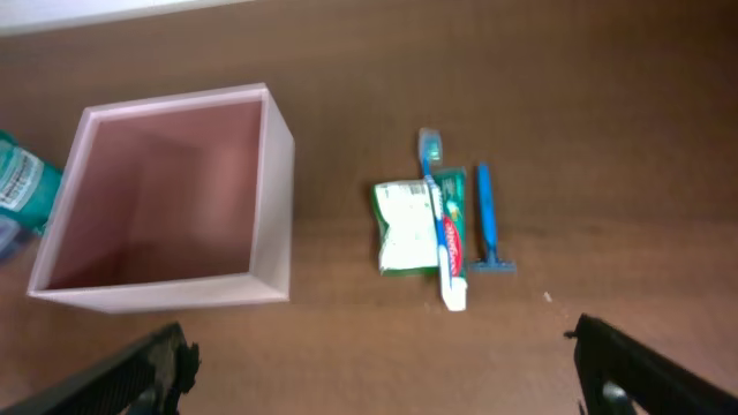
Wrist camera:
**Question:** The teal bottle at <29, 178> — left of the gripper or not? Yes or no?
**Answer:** Yes

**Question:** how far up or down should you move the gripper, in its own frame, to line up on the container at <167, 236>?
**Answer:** Down 13.1 centimeters

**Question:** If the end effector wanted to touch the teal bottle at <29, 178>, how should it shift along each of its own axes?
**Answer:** Left 34.1 centimeters / down 5.8 centimeters / forward 27.8 centimeters

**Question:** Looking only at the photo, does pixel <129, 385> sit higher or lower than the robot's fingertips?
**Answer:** Lower

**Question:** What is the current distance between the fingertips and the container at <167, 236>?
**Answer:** 38.6 centimeters

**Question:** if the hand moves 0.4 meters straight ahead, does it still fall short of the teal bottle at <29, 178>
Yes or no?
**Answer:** No

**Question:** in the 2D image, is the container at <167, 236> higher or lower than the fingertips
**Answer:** Higher

